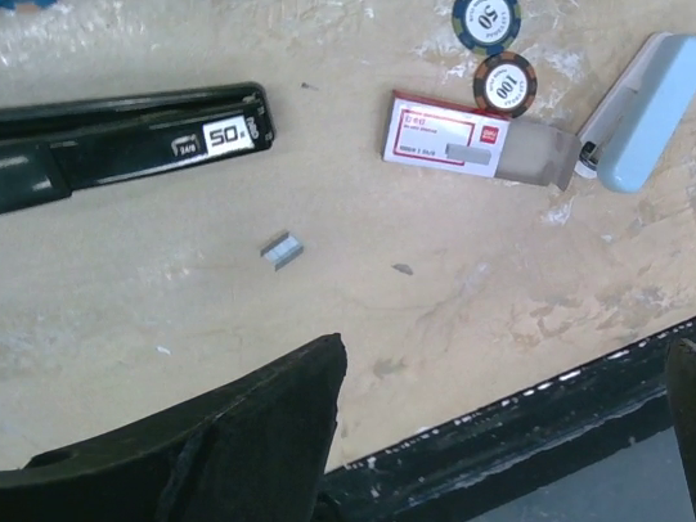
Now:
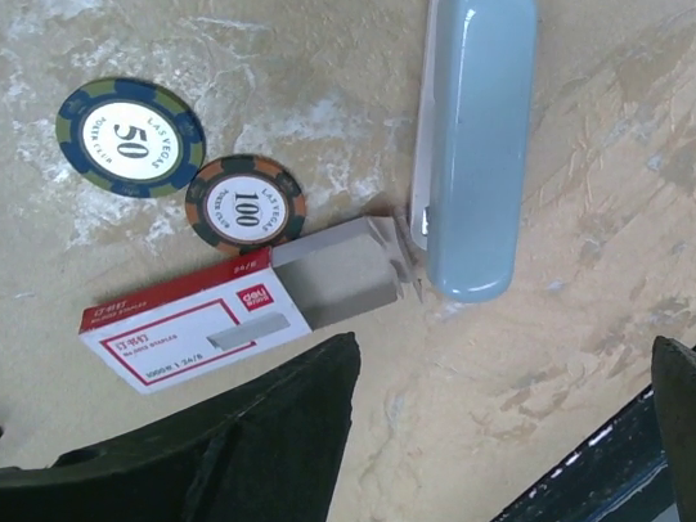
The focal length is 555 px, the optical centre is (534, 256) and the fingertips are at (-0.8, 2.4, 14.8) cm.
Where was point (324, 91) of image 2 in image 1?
[579, 51]
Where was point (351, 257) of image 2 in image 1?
[531, 148]
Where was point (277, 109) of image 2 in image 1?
[554, 45]
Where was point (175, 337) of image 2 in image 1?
[435, 132]
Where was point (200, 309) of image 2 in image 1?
[461, 123]
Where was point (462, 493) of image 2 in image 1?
[465, 374]
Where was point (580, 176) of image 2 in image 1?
[655, 175]
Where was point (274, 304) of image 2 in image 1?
[493, 145]
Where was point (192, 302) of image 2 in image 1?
[461, 116]
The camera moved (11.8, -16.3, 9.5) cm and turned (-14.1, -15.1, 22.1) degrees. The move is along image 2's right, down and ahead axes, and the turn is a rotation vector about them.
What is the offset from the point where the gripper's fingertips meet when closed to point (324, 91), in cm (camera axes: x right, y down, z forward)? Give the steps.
In image 1: (579, 51)
Lens distortion: small
Without the rotation = (579, 51) rotated by (14.1, 15.1, -22.1) degrees = (619, -167)
Disparity in x = 619 - 324 = 295 px
Pixels from centre = 619 - 534 = 85 px
Depth = (focal length * move right - pixels from centre * move ahead) / disparity = (555 * 11.8 - 85 * 9.5) / 295 = (6549 - 807.5) / 295 = 5741.5 / 295 = 19.5 cm
Right of the camera = (x - centre x) * depth / focal length = (324 - 534) * 19.5 / 555 = -7.4 cm
Down from the camera = (y - centre y) * depth / focal length = (91 - 256) * 19.5 / 555 = -5.8 cm
Offset = (right, down, depth) - fingertips = (-7.4, -5.8, 19.5) - (-0.8, 2.4, 14.8) = (-6.6, -8.2, 4.7) cm
If I closed now, would that point be between the fingertips? no
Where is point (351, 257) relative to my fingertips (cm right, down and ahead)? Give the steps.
In image 1: (531, 148)
Lens distortion: small
Without the rotation = (531, 148) rotated by (14.1, 15.1, -22.1) degrees = (609, -25)
Disparity in y = -25 - 257 = -282 px
Pixels from centre = -25 - 256 = -281 px
Depth = (focal length * move down - pixels from centre * move ahead) / disparity = (555 * (-16.3) - (-281) * 9.5) / (-282) = (-9046.5 - (-2669.5)) / (-282) = -6377 / (-282) = 22.6 cm
Right of the camera = (x - centre x) * depth / focal length = (351 - 534) * 22.6 / 555 = -7.5 cm
Down from the camera = (y - centre y) * depth / focal length = (257 - 256) * 22.6 / 555 = 0.0 cm
Offset = (right, down, depth) - fingertips = (-7.5, 0.0, 22.6) - (-0.8, 2.4, 14.8) = (-6.7, -2.4, 7.8) cm
If I closed now, would that point be between the fingertips? no
